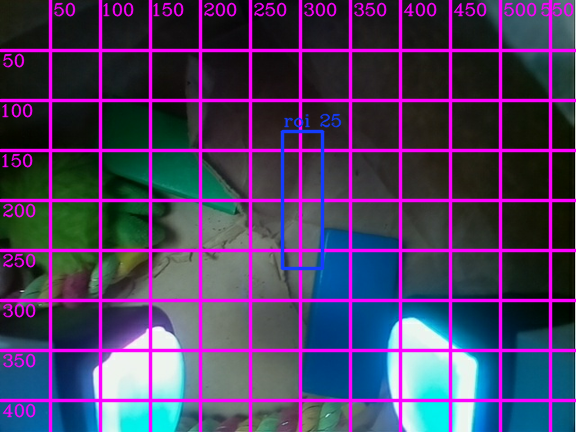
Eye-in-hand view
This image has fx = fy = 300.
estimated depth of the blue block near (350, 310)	11.0 centimetres
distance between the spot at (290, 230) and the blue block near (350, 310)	4.0 centimetres
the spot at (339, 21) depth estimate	10.3 centimetres
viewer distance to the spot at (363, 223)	12.7 centimetres
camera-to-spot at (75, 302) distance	11.1 centimetres
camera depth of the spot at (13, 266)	12.7 centimetres
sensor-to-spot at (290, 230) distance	12.8 centimetres
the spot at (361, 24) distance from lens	10.0 centimetres
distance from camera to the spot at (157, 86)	12.8 centimetres
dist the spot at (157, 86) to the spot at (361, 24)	8.8 centimetres
